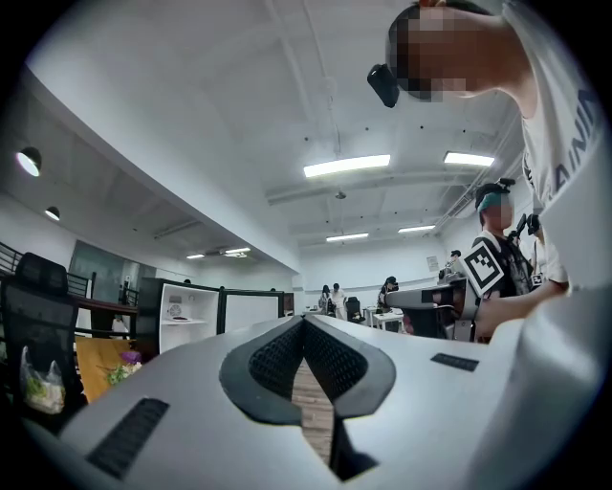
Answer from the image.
Q: How far from the camera would you say the fridge at [186, 315] is, in m? Reply in plain English.
A: Roughly 0.76 m.
Q: Tell me how far into the scene pixel [253, 239] sits, measured from the camera. (in m) Reply in plain English.
A: 2.70 m from the camera.
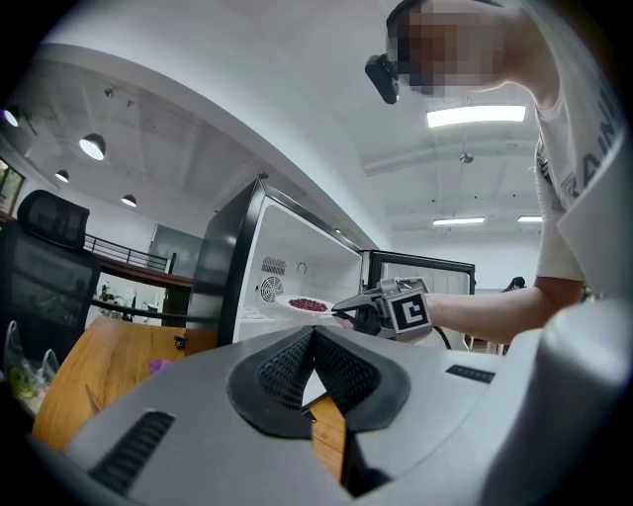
Q: How far from the camera would you say pixel [240, 280] is, in m? Reply in plain English.
A: Roughly 0.18 m.
Q: Tell me how far into the scene pixel [333, 307] sits, measured from the camera. (in m) Reply in plain English.
A: 0.30 m from the camera.
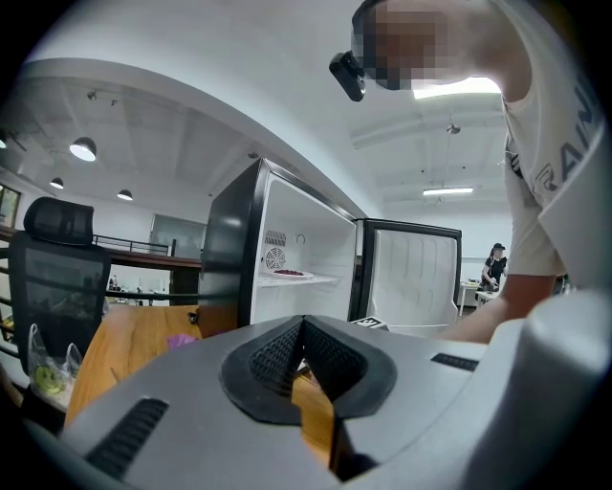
Q: How far from the camera would you say the fridge at [287, 258] is, in m? Reply in plain English.
A: Roughly 0.54 m.
Q: Tell me how far into the scene pixel [376, 170] sits, measured from the camera. (in m) Reply in plain English.
A: 3.18 m from the camera.
